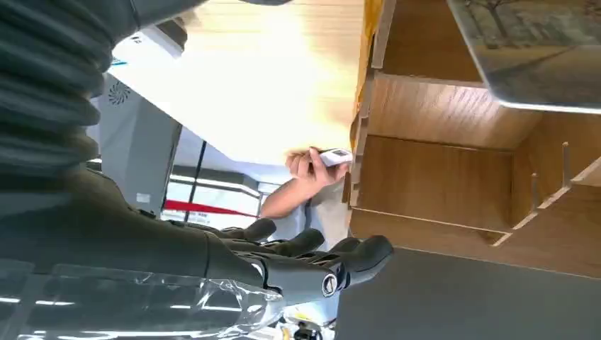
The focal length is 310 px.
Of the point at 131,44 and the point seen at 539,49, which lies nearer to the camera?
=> point seen at 539,49
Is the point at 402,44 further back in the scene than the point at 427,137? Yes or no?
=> no
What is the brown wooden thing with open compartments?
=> A wooden shelving unit
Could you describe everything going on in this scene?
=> A dark robotic hand with jointed fingers reaches in from the left, near a pale wooden surface and an open wooden shelving unit. Beyond it, a person's hand holds a small white object at the edge of the surface. Bright lights and a strip of red show in the background.
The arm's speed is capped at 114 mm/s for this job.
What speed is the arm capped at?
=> 114 mm/s
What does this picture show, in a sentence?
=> It shows a dark robotic hand in front of wooden furniture, with a person's hand nearby holding a small white object.
